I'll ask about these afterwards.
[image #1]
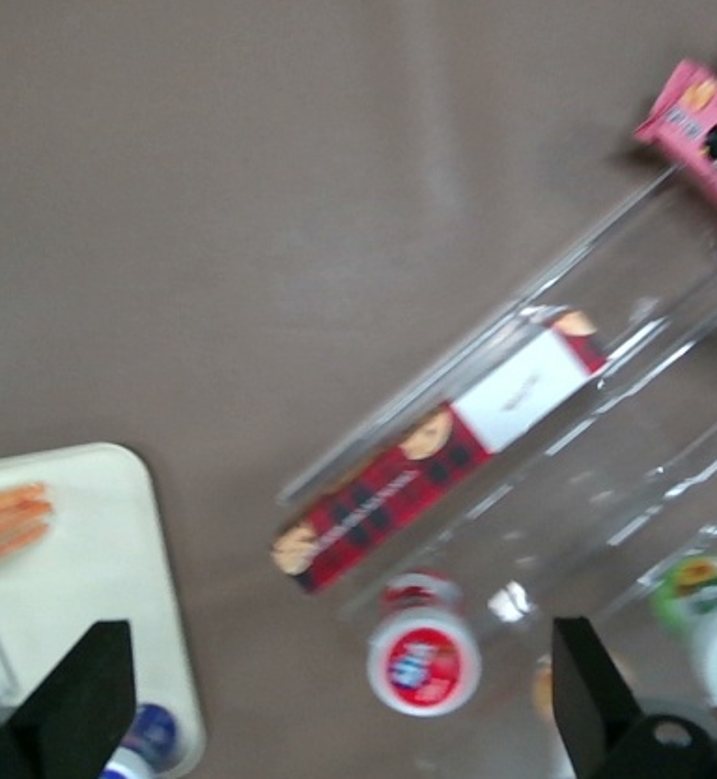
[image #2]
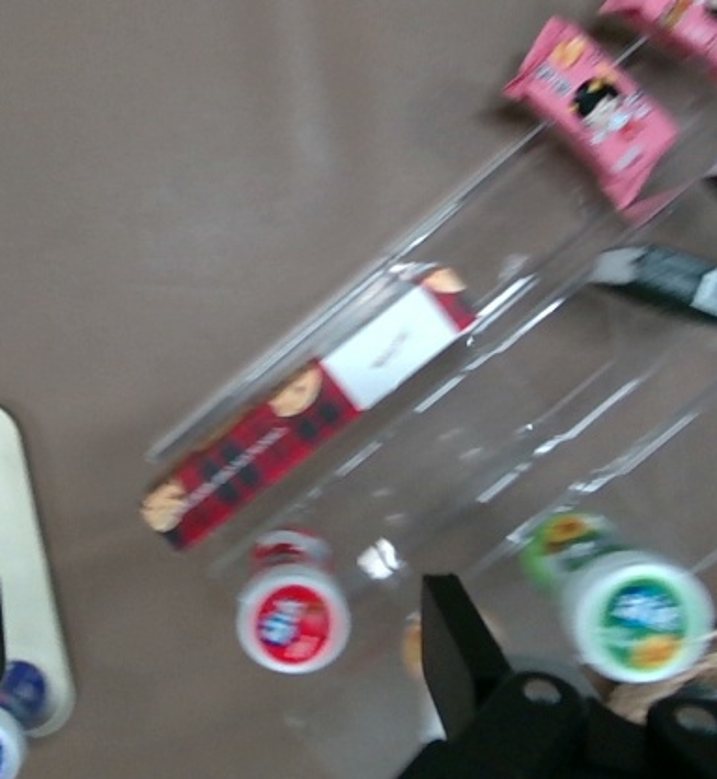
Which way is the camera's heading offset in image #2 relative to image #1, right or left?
right
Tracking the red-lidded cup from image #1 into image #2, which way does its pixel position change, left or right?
left
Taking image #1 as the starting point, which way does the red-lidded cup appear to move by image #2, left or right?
left
